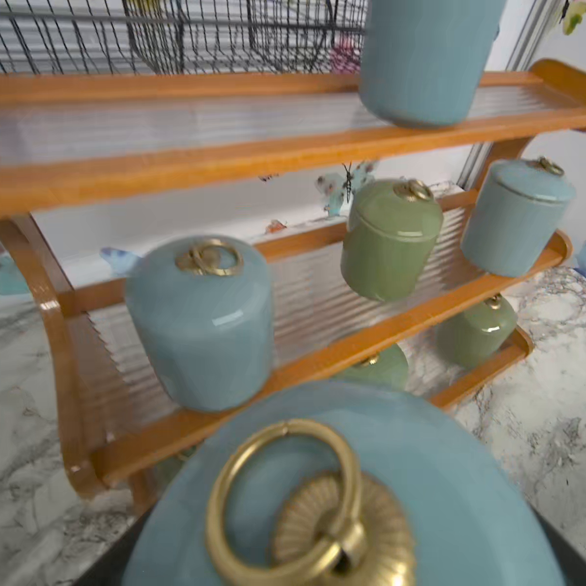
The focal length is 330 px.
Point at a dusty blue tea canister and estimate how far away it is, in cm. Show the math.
Position in the image: (428, 39)
Edge pixels: (361, 63), (485, 63)
Size in pixels = 485 - 361 = 124 px
Physical size: about 7.1 cm
Distance from the camera = focal length * physical size / size in pixels = 330 * 7.1 / 124 = 18.9 cm
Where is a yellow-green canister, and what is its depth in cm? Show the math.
Position in the image: (395, 216)
Edge pixels: (347, 227), (432, 248)
Size in pixels = sqrt((432 - 347)^2 + (248 - 227)^2) = 88 px
Physical size: about 6.9 cm
Distance from the camera = focal length * physical size / size in pixels = 330 * 6.9 / 88 = 25.9 cm
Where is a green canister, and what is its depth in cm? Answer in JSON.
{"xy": [473, 332], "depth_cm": 38.4}
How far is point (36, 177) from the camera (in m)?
0.118
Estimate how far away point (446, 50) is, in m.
0.174
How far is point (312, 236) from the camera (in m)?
0.338
